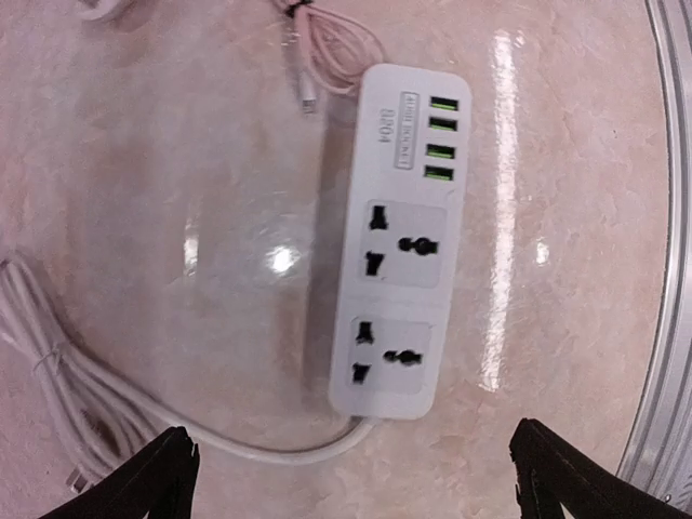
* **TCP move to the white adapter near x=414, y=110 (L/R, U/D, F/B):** Right: 29mm / up: 77mm / forward: 106mm.
